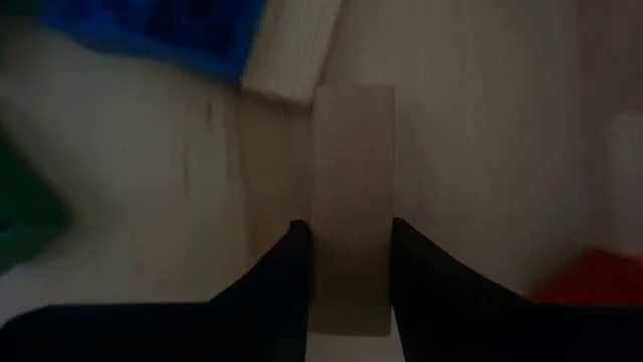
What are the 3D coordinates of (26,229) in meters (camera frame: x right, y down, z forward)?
(-0.092, 0.014, 0.099)

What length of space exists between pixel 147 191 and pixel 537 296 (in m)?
0.150

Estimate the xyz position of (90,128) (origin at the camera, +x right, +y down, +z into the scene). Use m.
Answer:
(-0.087, -0.021, 0.121)

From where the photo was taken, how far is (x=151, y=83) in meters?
0.121

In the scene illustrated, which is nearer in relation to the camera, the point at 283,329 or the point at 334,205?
the point at 283,329

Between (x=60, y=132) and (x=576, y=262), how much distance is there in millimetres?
198

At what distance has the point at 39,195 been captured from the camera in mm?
112

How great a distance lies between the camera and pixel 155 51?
10.2 cm

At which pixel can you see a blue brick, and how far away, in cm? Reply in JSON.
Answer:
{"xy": [172, 29], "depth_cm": 9.9}

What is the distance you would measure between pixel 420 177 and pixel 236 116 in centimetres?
7.2

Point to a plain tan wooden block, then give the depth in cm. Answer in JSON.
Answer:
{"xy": [351, 181], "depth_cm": 9.5}

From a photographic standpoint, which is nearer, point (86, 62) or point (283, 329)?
point (283, 329)

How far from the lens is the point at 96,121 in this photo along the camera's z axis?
0.397 feet

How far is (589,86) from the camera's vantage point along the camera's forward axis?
0.398ft

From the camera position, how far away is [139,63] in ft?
0.397

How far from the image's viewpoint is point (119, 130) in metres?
0.121

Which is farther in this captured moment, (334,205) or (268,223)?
(268,223)

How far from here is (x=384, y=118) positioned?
0.094 m
